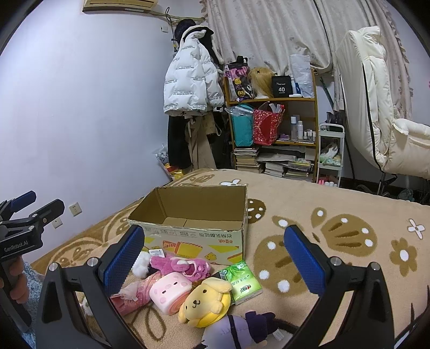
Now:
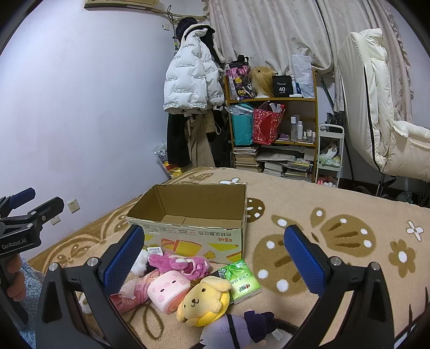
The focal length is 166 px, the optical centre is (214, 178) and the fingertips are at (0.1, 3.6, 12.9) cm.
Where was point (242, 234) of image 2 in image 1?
[242, 236]
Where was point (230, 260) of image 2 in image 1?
[231, 261]
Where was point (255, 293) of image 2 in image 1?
[256, 293]
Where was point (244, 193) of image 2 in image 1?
[245, 194]
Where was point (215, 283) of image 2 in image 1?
[216, 284]
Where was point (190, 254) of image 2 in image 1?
[192, 255]
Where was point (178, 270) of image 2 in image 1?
[180, 272]
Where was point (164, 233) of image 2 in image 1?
[165, 235]
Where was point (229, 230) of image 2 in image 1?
[230, 232]
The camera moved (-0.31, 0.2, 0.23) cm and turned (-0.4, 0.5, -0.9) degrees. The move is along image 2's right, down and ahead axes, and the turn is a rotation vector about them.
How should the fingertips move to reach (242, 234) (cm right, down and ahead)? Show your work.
In image 1: (242, 236)
Lens distortion: small
Without the rotation = (242, 236) rotated by (0.4, -0.5, 0.9) degrees = (240, 235)
Disparity in x = 240 - 242 = -2 px, too small to triangulate
Estimated depth ≈ 26.3 cm
Right of the camera ≈ 4.5 cm
Down from the camera ≈ 9.4 cm
Offset = (right, down, depth) - fingertips = (4.5, 9.4, 26.3) - (0.1, 3.6, 12.9) = (4.4, 5.8, 13.4) cm
Would closing now pinch that exact spot? no
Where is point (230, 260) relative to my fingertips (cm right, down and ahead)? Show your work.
In image 1: (231, 261)
Lens distortion: small
Without the rotation = (231, 261) rotated by (0.4, -0.5, 0.9) degrees = (228, 260)
Disparity in x = 228 - 230 = -2 px, too small to triangulate
Estimated depth ≈ 30.2 cm
Right of the camera ≈ 3.1 cm
Down from the camera ≈ 16.4 cm
Offset = (right, down, depth) - fingertips = (3.1, 16.4, 30.2) - (0.1, 3.6, 12.9) = (3.0, 12.8, 17.3) cm
Would closing now pinch that exact spot? no
